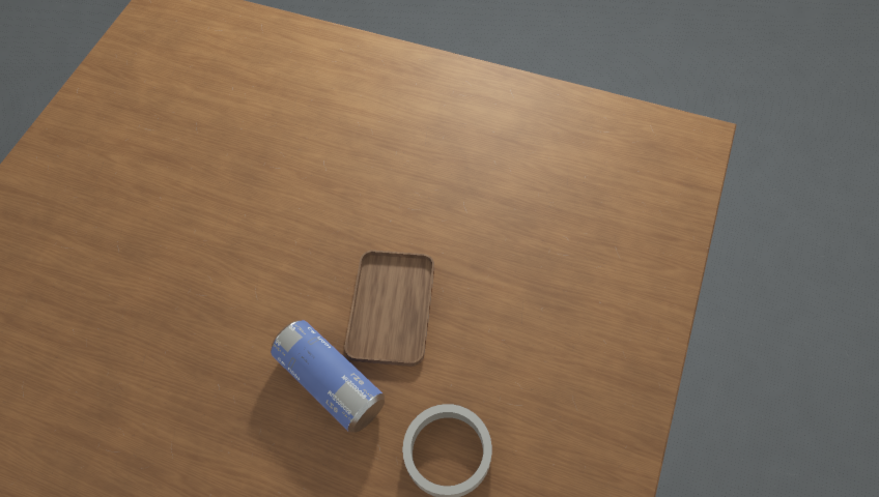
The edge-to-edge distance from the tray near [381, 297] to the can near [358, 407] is 10 mm.
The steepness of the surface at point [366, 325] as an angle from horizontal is 0 deg.
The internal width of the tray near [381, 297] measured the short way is 87 mm.
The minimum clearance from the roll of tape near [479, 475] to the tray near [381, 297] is 58 mm.
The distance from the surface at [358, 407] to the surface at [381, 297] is 155 mm.
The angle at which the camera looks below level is 62 deg.
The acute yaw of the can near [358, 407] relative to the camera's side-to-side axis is 43 deg.
